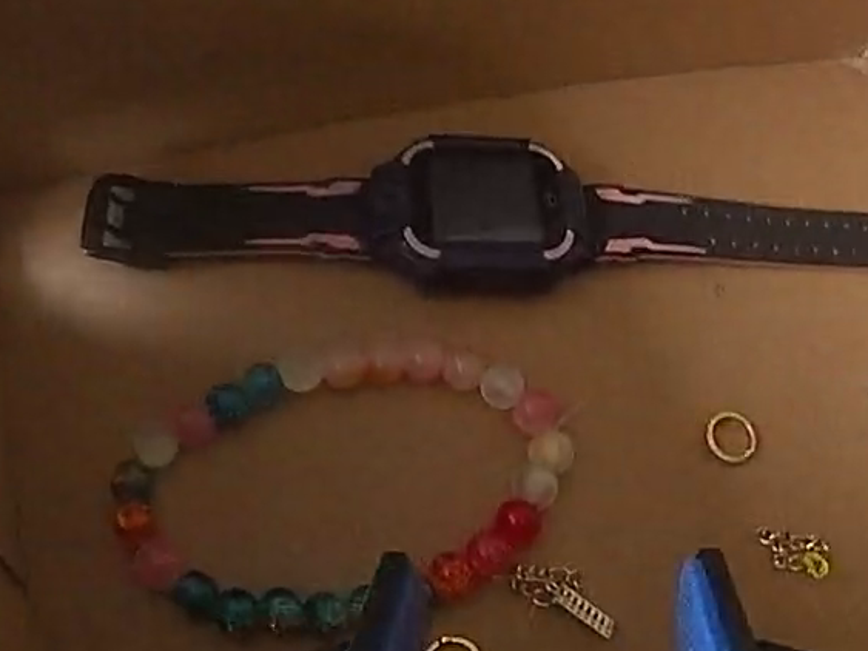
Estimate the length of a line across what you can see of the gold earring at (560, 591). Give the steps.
True span ≈ 2.3 cm
Edges: (517, 570), (610, 616)
Span in the image = √((610 - 517)² + (616 - 570)²) = 104 px
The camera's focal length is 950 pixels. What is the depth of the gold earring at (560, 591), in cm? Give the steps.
Distance from the camera = focal length × true span / span in the image = 950 × 2.3 / 104 = 21.0 cm
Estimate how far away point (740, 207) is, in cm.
25.9
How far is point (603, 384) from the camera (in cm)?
22.7
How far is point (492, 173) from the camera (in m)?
0.232
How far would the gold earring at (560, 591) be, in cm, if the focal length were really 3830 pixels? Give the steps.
Distance from the camera = focal length × true span / span in the image = 3830 × 2.3 / 104 = 84.7 cm
